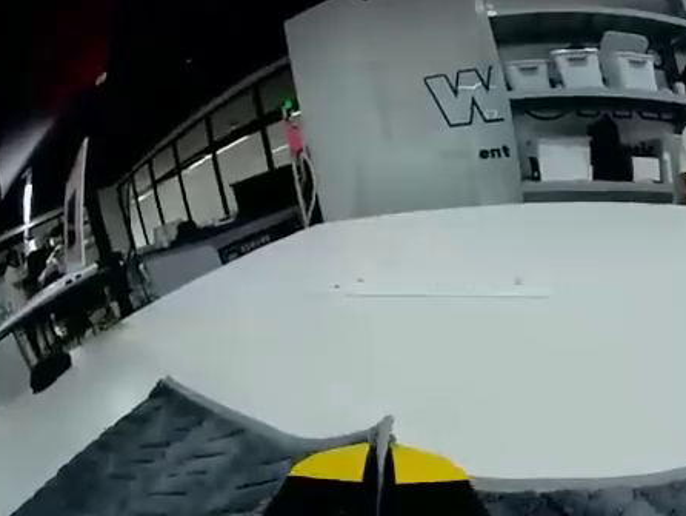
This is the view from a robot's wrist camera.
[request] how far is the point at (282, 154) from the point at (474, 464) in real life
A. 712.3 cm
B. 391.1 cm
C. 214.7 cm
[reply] B
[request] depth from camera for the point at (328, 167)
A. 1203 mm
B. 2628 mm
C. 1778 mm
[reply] B
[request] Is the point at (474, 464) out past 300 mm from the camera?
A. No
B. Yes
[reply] A
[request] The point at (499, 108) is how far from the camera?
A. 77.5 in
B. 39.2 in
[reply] A
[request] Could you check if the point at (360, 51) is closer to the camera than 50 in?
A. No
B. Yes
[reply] A
